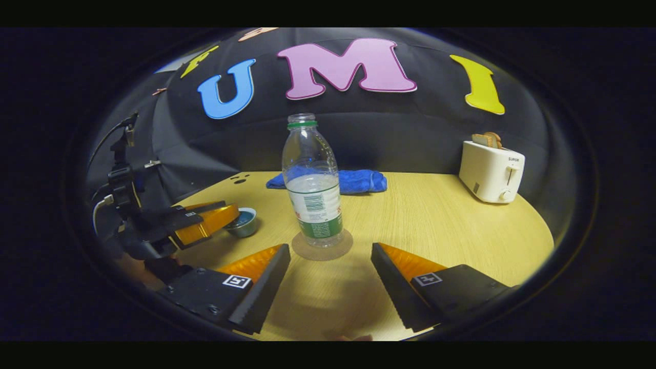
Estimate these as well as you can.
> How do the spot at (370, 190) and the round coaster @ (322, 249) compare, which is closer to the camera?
the round coaster @ (322, 249)
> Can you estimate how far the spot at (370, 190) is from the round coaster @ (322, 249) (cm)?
roughly 23.8 cm
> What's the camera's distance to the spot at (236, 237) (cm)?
roughly 28.6 cm
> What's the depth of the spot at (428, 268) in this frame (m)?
roughly 0.090 m
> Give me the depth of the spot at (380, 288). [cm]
roughly 16.5 cm
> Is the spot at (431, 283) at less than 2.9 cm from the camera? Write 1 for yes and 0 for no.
0
